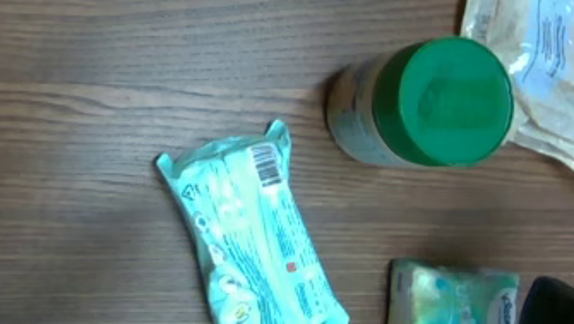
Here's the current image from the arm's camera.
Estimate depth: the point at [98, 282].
31.2 centimeters
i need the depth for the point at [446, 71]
29.4 centimeters
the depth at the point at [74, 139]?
30.6 centimeters
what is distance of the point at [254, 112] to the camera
34.5 centimeters
